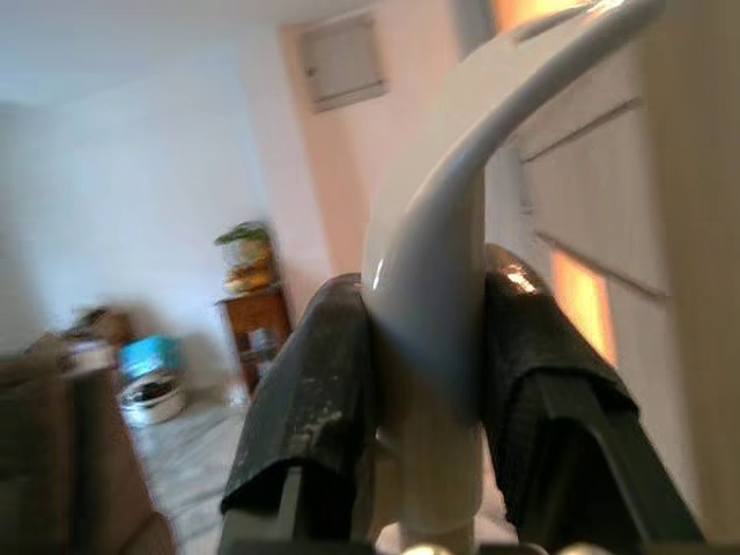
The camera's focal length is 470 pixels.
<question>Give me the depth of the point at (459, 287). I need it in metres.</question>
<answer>The camera is 0.070 m from the point at (459, 287).</answer>
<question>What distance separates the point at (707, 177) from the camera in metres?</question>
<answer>It's about 0.720 m away.</answer>
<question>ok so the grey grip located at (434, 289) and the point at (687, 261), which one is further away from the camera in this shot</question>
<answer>The point at (687, 261) lies farther out.</answer>
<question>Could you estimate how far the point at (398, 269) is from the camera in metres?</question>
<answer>Roughly 0.072 m from the viewpoint.</answer>
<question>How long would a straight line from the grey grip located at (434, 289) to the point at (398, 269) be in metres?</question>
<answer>Approximately 0.006 m.</answer>
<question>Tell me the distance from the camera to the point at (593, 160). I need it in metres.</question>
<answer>0.920 m, roughly.</answer>
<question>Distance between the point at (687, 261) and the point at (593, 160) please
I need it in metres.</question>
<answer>My estimate is 0.285 m.</answer>
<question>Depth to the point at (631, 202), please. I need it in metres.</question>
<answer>The depth is 0.773 m.</answer>
